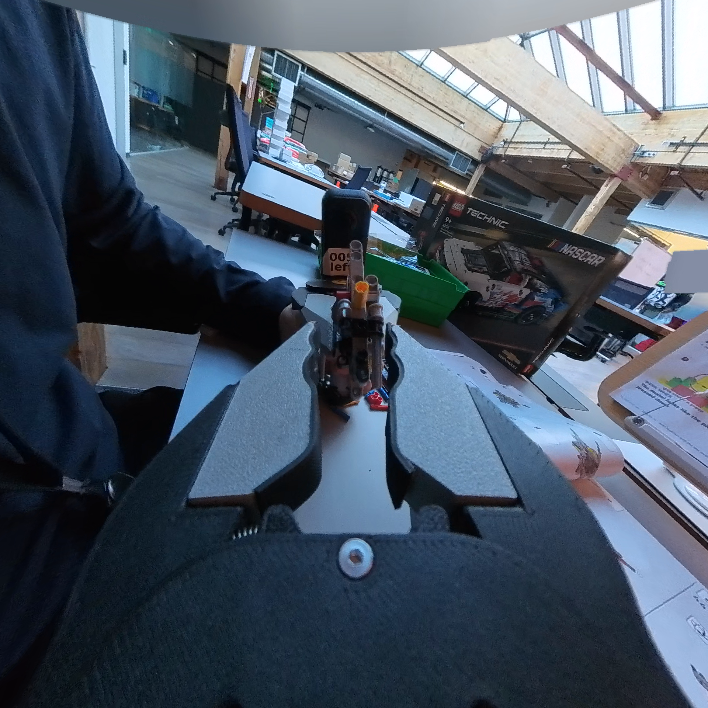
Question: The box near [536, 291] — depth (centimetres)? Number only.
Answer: 57.0

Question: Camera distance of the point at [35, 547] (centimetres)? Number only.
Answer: 14.2

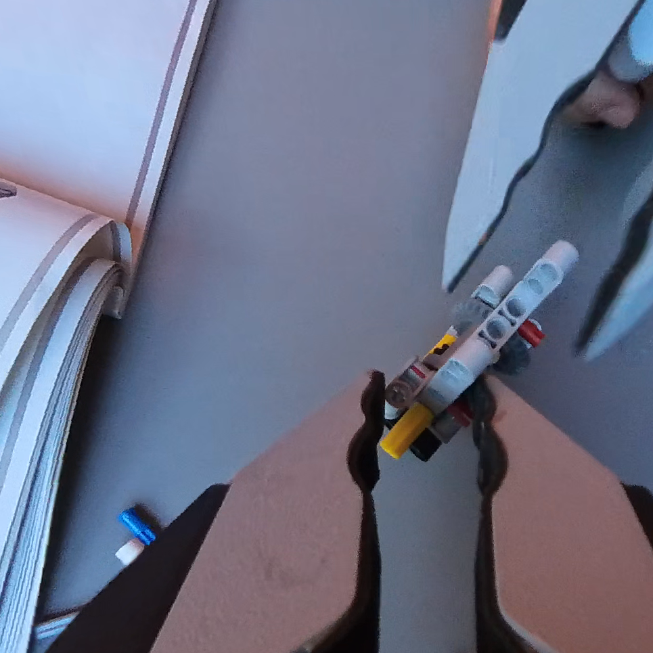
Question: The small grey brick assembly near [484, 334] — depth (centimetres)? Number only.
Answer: 13.3

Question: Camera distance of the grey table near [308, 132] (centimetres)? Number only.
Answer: 23.6

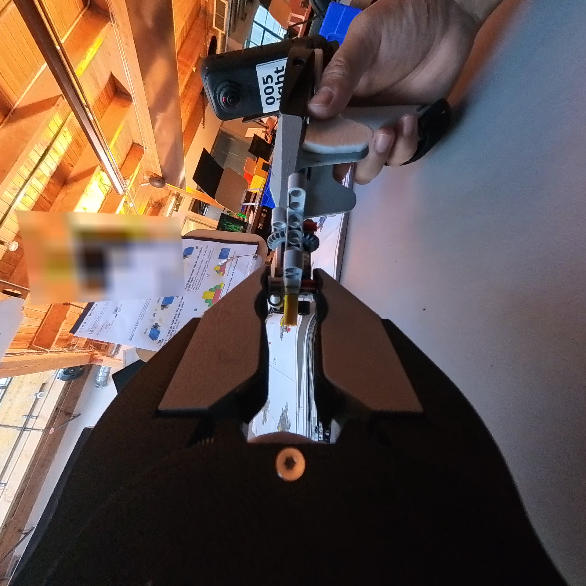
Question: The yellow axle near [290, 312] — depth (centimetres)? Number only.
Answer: 12.2

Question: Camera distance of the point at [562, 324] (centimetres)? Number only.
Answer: 10.0

